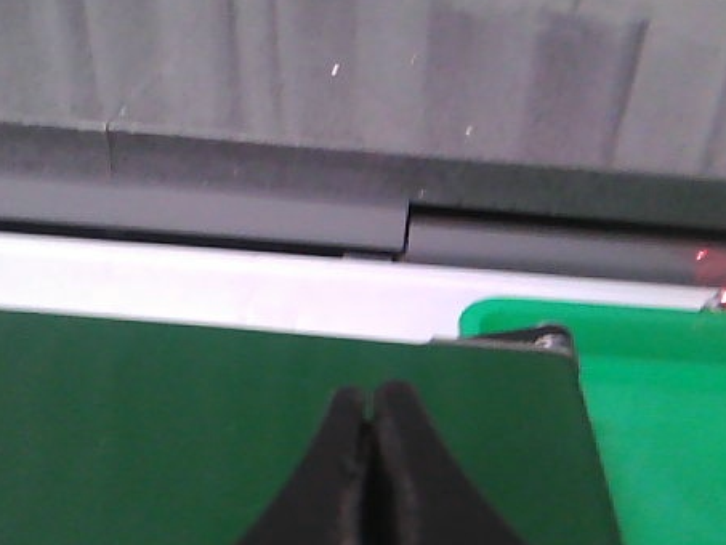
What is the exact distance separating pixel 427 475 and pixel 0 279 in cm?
54.1

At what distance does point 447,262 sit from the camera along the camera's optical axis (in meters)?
0.619

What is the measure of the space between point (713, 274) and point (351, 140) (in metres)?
0.299

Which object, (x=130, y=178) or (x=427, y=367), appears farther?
(x=130, y=178)

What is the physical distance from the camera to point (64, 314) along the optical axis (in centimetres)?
41.8

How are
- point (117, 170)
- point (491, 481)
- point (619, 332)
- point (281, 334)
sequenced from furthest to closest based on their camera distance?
point (117, 170), point (619, 332), point (281, 334), point (491, 481)

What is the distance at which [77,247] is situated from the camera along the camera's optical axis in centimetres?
60.2

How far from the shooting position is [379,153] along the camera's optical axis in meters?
0.560

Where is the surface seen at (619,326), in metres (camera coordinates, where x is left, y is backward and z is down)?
(-0.168, -0.519, 0.035)

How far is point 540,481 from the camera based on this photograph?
34.3cm

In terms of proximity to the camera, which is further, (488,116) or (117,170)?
(488,116)

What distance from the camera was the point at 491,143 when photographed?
58.6 centimetres

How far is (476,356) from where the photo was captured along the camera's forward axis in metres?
0.411

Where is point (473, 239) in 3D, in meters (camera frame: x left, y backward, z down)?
(-0.085, -0.607, -0.025)

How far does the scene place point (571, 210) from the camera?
57.7 centimetres

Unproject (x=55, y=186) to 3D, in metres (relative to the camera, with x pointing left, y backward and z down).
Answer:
(0.229, -0.590, -0.064)

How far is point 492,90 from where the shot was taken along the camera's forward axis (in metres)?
0.683

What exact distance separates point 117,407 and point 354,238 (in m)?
0.281

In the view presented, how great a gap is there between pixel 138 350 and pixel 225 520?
11.6cm

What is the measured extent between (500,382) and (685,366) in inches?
7.56

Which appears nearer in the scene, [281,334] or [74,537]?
[74,537]

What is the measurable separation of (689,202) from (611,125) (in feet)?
0.326

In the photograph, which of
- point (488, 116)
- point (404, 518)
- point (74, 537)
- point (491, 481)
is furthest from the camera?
point (488, 116)
